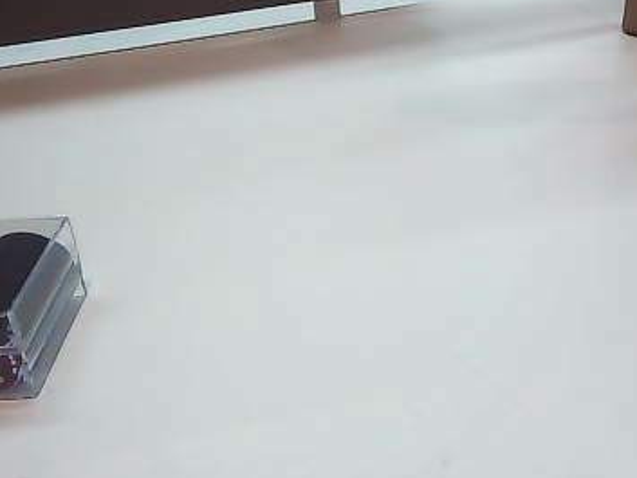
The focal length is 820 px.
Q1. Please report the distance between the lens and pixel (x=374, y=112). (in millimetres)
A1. 549mm

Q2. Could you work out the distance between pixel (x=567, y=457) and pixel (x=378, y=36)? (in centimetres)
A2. 45.9cm

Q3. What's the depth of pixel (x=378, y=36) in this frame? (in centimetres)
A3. 67.7cm

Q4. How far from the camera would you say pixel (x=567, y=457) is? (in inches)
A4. 11.4in

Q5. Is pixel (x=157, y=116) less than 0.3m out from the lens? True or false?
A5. False

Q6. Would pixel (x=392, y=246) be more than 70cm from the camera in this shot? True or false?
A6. False

